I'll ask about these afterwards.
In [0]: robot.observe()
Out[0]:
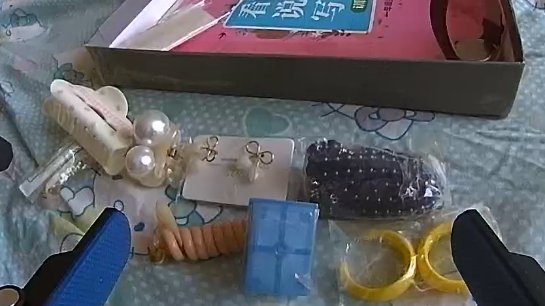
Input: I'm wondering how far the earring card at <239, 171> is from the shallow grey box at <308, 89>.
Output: About 6.6 cm apart.
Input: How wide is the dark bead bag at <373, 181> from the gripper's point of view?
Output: Something like 3.5 cm.
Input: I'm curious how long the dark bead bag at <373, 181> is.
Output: Roughly 6.9 cm at its longest.
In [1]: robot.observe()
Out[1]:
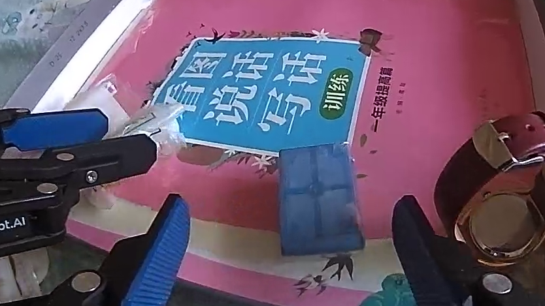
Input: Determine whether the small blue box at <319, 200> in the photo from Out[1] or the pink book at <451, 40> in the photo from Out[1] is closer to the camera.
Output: Pretty sure it's the small blue box.
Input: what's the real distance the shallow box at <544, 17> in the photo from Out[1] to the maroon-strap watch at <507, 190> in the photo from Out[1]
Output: About 9.9 cm.
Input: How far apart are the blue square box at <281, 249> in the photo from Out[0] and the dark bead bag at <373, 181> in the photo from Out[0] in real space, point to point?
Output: Around 5.6 cm.
